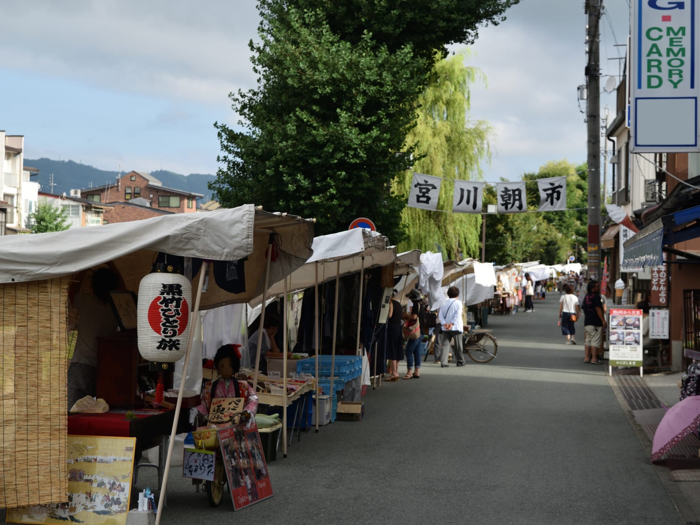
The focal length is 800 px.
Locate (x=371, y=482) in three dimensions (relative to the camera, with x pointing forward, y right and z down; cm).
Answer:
(833, 22, 227)

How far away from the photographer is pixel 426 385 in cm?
1625

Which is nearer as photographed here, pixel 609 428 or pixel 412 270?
pixel 609 428

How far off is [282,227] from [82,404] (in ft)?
9.30

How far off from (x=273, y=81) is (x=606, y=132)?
24083 millimetres

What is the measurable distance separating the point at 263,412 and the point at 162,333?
3979mm

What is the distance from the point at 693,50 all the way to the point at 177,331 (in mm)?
7453

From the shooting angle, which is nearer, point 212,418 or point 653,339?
point 212,418

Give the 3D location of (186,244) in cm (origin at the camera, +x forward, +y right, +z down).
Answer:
(664, -136, -15)

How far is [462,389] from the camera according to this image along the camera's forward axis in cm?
1567

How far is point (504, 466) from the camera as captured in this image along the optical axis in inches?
359

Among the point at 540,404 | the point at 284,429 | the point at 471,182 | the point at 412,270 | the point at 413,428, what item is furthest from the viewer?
the point at 471,182

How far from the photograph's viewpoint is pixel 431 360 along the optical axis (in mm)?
21754

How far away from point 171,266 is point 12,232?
59.9m

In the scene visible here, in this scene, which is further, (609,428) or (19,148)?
(19,148)

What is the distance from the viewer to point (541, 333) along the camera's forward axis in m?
30.8

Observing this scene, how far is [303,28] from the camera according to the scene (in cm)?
1951

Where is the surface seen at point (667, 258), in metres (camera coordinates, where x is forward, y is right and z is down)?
(17.54, 6.86, -0.08)

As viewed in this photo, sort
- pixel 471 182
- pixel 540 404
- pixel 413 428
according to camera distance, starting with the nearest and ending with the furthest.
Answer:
pixel 413 428
pixel 540 404
pixel 471 182

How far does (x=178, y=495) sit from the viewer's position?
7826 mm

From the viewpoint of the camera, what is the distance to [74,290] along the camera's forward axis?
759cm

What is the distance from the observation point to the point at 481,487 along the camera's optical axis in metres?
8.15

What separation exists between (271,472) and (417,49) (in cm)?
1527
